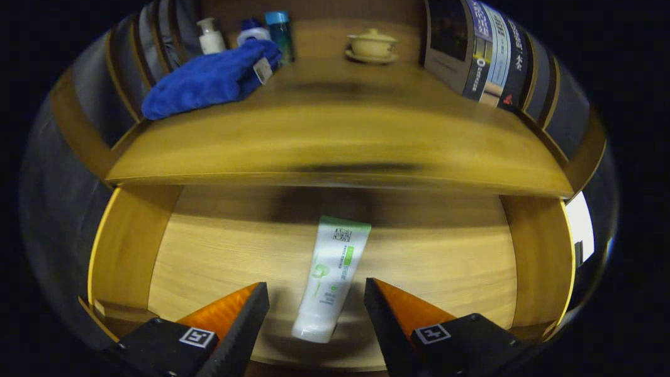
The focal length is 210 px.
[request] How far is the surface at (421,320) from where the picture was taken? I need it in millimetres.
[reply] 71
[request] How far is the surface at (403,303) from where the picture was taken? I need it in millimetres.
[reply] 88
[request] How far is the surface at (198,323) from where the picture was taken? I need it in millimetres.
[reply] 58
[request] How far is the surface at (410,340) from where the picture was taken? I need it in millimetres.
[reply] 56
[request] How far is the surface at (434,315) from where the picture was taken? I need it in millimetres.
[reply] 73
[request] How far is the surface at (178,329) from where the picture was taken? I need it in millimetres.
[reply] 44
